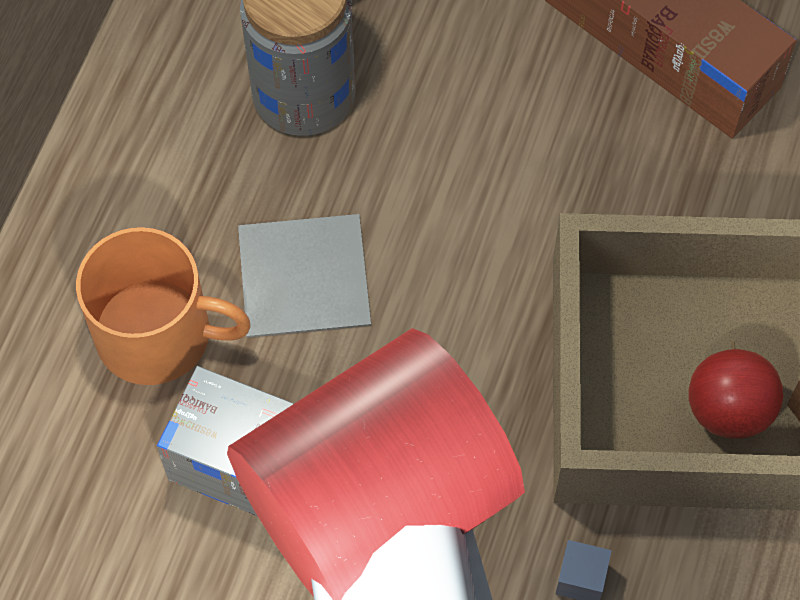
* **estimated width of the mug at (147,299) (m):** 0.09
* **true width of the tile at (304,275) (m):** 0.09
* **the tile at (304,275) depth estimate (m):** 1.47
* **the cube at (583,571) camera distance (m):** 1.34
